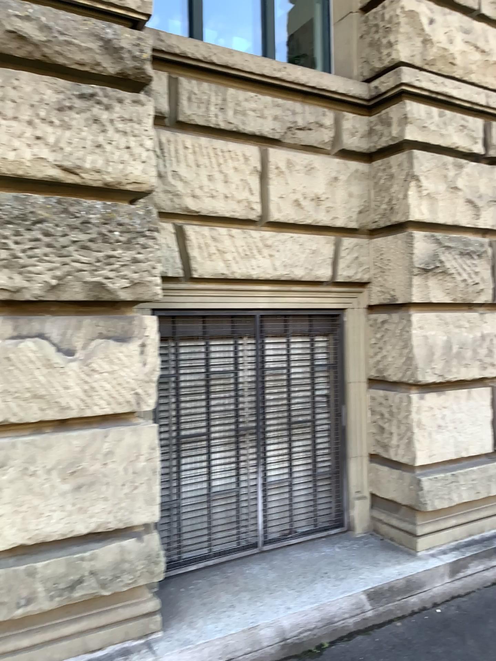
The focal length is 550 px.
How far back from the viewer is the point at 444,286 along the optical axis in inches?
140

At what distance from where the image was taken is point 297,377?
3.75 metres

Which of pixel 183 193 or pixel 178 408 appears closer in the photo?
pixel 183 193

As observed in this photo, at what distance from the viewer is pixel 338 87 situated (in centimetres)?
356

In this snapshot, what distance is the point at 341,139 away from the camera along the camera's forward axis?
11.9ft

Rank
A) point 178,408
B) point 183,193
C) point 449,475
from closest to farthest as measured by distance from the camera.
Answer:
point 183,193, point 178,408, point 449,475

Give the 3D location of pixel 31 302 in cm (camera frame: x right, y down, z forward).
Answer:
(-90, -9, 230)

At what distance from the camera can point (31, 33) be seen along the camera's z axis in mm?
2307

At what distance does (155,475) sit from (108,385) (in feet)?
1.58

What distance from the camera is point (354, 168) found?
12.0 feet

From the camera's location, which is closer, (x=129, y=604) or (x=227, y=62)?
(x=129, y=604)

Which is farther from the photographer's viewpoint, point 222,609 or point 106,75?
point 222,609

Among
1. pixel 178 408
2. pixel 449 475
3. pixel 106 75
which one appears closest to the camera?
pixel 106 75

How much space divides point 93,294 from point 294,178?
5.43 ft

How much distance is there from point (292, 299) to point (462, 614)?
6.83 ft

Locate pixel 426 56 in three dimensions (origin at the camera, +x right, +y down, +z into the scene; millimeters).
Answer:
(1189, -1768, 3641)

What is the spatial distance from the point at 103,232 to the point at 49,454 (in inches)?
38.1

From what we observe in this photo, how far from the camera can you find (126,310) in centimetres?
252

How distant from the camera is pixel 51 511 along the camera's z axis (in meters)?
2.29

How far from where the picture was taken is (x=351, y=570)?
3.20m

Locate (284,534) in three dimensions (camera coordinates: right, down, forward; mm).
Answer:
(249, 1412, 3670)

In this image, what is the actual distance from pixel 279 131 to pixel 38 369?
208cm

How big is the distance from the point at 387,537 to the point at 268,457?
0.92 metres
